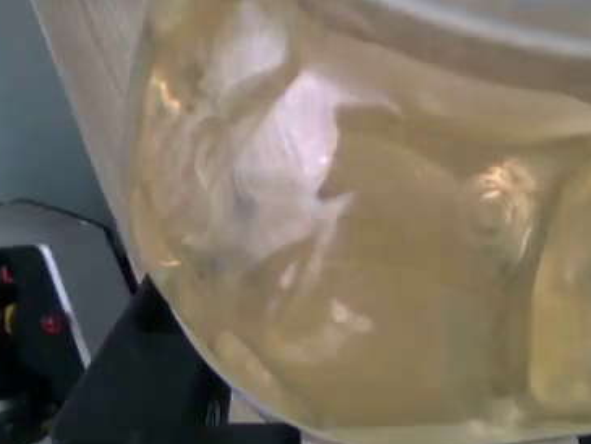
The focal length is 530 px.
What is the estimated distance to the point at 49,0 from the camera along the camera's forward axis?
42.6 cm

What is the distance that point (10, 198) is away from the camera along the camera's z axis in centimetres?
106.6

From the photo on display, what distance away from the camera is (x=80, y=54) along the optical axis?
412 mm

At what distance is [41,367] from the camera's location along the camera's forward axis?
794 mm

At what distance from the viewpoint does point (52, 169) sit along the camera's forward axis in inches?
43.09

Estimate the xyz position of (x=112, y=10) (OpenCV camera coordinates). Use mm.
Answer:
(-147, -172, 431)

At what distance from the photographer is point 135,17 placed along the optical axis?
432 millimetres

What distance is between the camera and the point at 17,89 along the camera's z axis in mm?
1163

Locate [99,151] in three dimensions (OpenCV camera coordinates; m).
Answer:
(-0.136, -0.050, 0.379)

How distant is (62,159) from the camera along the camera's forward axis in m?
1.107

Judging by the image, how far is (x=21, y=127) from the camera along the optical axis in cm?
112.0
